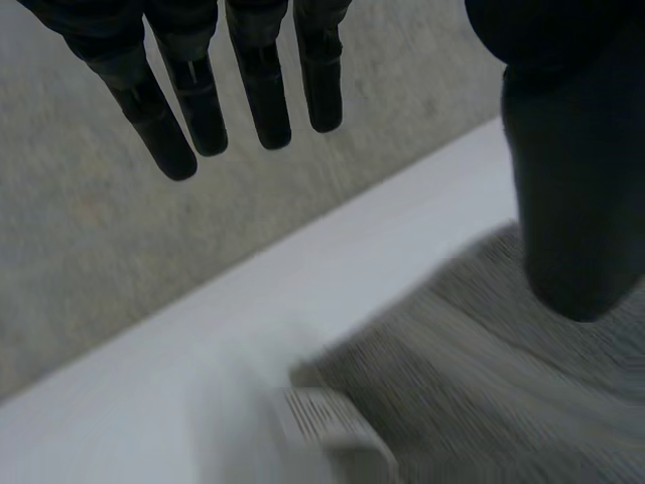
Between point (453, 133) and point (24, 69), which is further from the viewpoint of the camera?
point (453, 133)

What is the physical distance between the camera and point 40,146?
1.434 feet

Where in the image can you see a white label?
(323, 417)

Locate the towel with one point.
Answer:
[484, 383]

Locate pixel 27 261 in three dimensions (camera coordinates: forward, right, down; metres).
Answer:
(0.449, -0.339, 0.019)

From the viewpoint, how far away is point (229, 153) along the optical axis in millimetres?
528

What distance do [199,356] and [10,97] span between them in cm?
34.2

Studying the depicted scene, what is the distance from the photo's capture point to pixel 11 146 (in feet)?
1.398

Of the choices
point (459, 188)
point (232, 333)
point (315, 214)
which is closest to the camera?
point (232, 333)

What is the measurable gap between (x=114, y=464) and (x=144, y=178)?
1.038 ft

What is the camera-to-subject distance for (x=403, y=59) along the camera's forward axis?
622 mm

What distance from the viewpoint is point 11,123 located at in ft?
1.388

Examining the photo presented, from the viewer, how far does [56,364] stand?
47.7 cm

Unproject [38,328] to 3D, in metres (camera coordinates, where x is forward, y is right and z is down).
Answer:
(0.464, -0.337, 0.098)

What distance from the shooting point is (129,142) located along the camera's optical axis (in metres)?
0.475

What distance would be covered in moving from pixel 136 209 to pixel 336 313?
294mm

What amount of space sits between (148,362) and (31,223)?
209 mm

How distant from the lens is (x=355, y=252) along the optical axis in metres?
0.450
